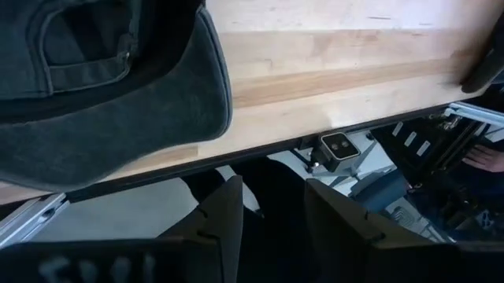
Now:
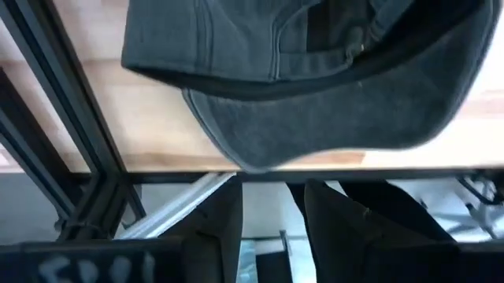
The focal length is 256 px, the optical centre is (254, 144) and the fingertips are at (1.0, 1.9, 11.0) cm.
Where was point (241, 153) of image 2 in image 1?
[39, 176]
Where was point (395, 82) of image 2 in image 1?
[177, 82]
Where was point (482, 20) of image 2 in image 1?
[202, 29]
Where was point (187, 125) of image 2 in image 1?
out of view
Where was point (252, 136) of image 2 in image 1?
[49, 155]
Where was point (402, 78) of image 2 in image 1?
[180, 78]
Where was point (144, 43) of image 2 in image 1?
out of view
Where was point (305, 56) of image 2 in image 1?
[82, 65]
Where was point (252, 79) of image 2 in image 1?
[14, 97]
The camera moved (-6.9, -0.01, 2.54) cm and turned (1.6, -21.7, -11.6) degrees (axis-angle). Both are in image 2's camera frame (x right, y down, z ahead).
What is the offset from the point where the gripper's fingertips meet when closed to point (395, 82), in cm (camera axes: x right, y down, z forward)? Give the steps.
Match in image 1: (177, 82)
Lens distortion: small
Corrected for the turn = (177, 82) rotated by (-1.6, 21.7, 11.6) degrees = (288, 87)
Parallax in x = 288 - 395 = -107 px
Pixels from centre = 288 - 254 = 34 px
Depth = (focal length * move right - pixels from centre * move ahead) / parallax = (256 * (-6.9) - 34 * 2.54) / (-107) = (-1766.4 - 86.36) / (-107) = -1852.76 / (-107) = 17.3 cm
Right of the camera = (x - centre x) * depth / focal length = (395 - 254) * 17.3 / 256 = 9.5 cm
Down from the camera = (y - centre y) * depth / focal length = (82 - 144) * 17.3 / 256 = -4.2 cm
From the fingertips = (right, down, depth) - fingertips = (9.5, -4.2, 17.3) - (1.0, 1.9, 11.0) = (8.5, -6.1, 6.3) cm
Would closing now pinch that exact spot? no
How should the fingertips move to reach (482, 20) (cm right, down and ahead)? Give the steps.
Match in image 1: (202, 29)
Lens distortion: small
Corrected for the turn = (202, 29) rotated by (-1.6, 21.7, 11.6) degrees = (323, 38)
Parallax in x = 323 - 482 = -159 px
Pixels from centre = 323 - 254 = 69 px
Depth = (focal length * move right - pixels from centre * move ahead) / parallax = (256 * (-6.9) - 69 * 2.54) / (-159) = (-1766.4 - 175.26) / (-159) = -1941.66 / (-159) = 12.2 cm
Right of the camera ≈ 11.0 cm
Down from the camera ≈ -6.0 cm
From the fingertips = (right, down, depth) - fingertips = (11.0, -6.0, 12.2) - (1.0, 1.9, 11.0) = (10.0, -7.9, 1.2) cm
Would closing now pinch that exact spot? no
